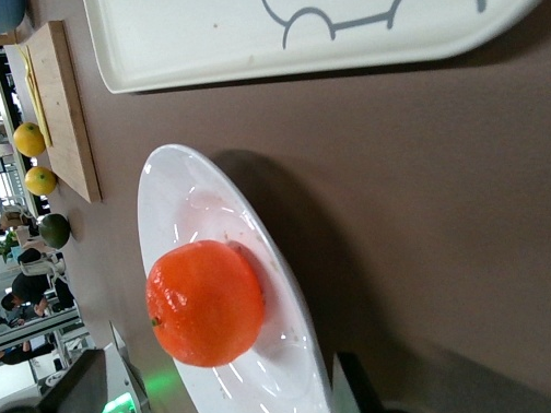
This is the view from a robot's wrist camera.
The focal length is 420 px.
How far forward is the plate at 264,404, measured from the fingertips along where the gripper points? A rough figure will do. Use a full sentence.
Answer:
Looking down the gripper's axis, the fingertips are behind the plate at 264,404 by 99 mm.
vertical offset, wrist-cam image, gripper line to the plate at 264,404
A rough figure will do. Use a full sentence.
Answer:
In the gripper frame, the plate at 264,404's up/down displacement from the approach line is 78 mm down.
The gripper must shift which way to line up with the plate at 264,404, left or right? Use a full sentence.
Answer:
The side of the gripper that the plate at 264,404 is on is the right.
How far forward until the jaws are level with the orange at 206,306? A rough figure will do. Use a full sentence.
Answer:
The along-axis distance from the fingertips to the orange at 206,306 works out to 58 mm.
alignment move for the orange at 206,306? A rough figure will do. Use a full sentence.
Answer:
Getting the TCP in line with the orange at 206,306 takes 12 mm to the left and 3 mm up.
